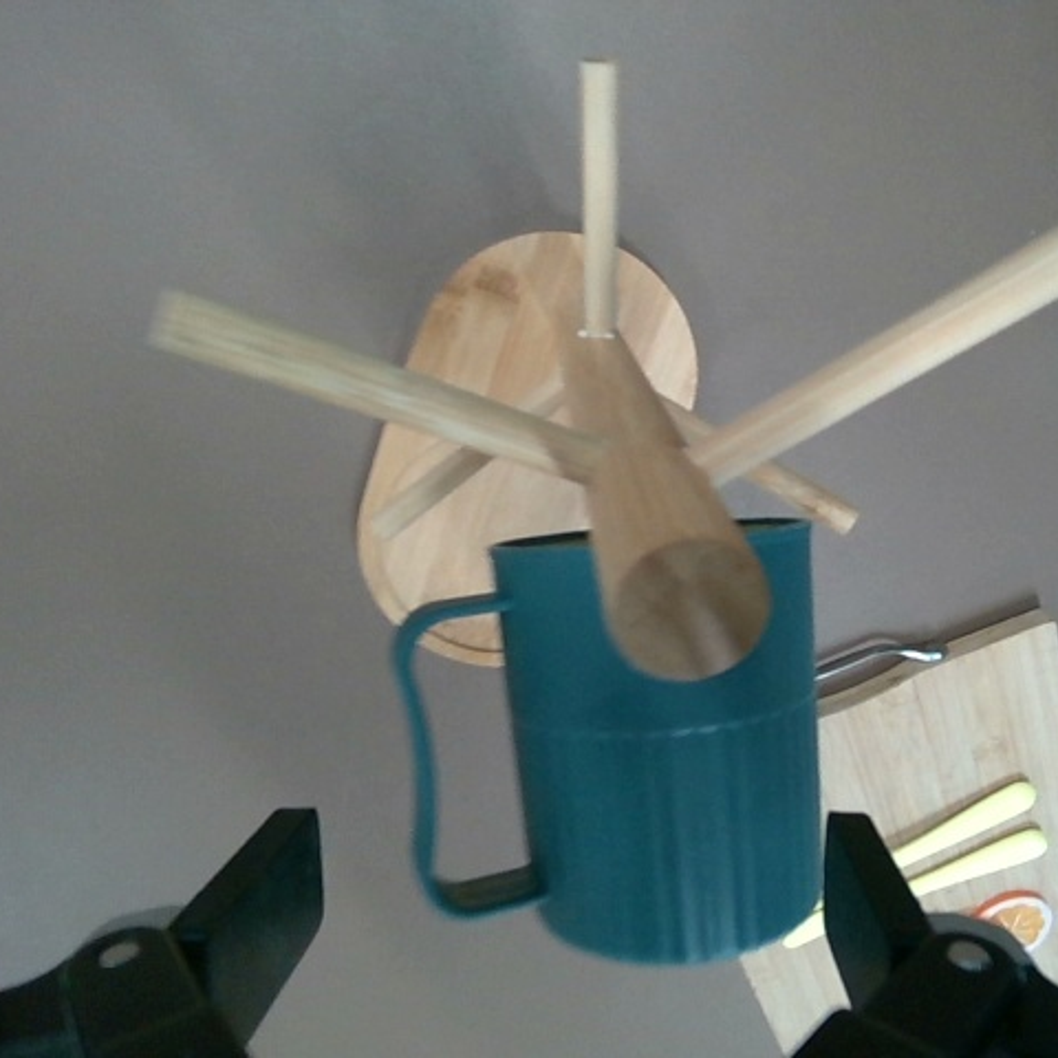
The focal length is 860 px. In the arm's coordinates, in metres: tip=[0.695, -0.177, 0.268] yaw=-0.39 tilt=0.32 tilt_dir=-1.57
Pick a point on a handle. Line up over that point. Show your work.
Handle: pixel (503, 891)
Spot straight below the gripper: (566, 794)
Gap right in the picture ≈ -0.016 m
Gap up in the picture ≈ -0.030 m
Picture right, in the arm's axes = (cos(yaw), sin(yaw)) = (cos(-0.39), sin(-0.39)) = (0.925, -0.380)
Picture up, in the arm's axes = (-sin(yaw), cos(yaw)) = (0.380, 0.925)
Move = gap right × picture right + gap up × picture up = -0.016 × (0.925, -0.380) + (-0.030) × (0.380, 0.925) = (-0.026, -0.022) m
New position = tip + move = (0.695, -0.177) + (-0.026, -0.022) = (0.669, -0.199) m
Distance to move = √((-0.026)² + (-0.022)²) = 0.034 m
Lined up before the move (within 0.02 m)? 0.034 ≥ 0.02, so no
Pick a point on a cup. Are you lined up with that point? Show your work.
Cup: pixel (671, 794)
Spot straight below the gripper: (566, 794)
Gap right in the picture ≈ 0.021 m
Gap up in the picture ≈ 0.004 m
Picture right, in the arm's axes = (cos(yaw), sin(yaw)) = (cos(-0.39), sin(-0.39)) = (0.925, -0.380)
Picture up, in the arm's axes = (-sin(yaw), cos(yaw)) = (0.380, 0.925)
Move = gap right × picture right + gap up × picture up = 0.021 × (0.925, -0.380) + 0.004 × (0.380, 0.925) = (0.021, -0.004) m
New position = tip + move = (0.695, -0.177) + (0.021, -0.004) = (0.716, -0.181) m
Distance to move = √(0.021² + (-0.004)²) = 0.021 m
Lined up (within 0.02 m)? 0.021 ≥ 0.02, so no
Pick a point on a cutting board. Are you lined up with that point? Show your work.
Cutting board: pixel (920, 739)
Spot straight below the gripper: (566, 794)
Gap right in the picture ≈ 0.208 m
Gap up in the picture ≈ -0.171 m, ignoring height (the point only appears above the landing spot because of the viewpoint)
Picture right, in the arm's axes = (cos(yaw), sin(yaw)) = (cos(-0.39), sin(-0.39)) = (0.925, -0.380)
Picture up, in the arm's axes = (-sin(yaw), cos(yaw)) = (0.380, 0.925)
Move = gap right × picture right + gap up × picture up = 0.208 × (0.925, -0.380) + (-0.171) × (0.380, 0.925) = (0.127, -0.237) m
New position = tip + move = (0.695, -0.177) + (0.127, -0.237) = (0.822, -0.414) m
Distance to move = √(0.127² + (-0.237)²) = 0.269 m
Lined up (within 0.02 m)? 0.269 ≥ 0.02, so no
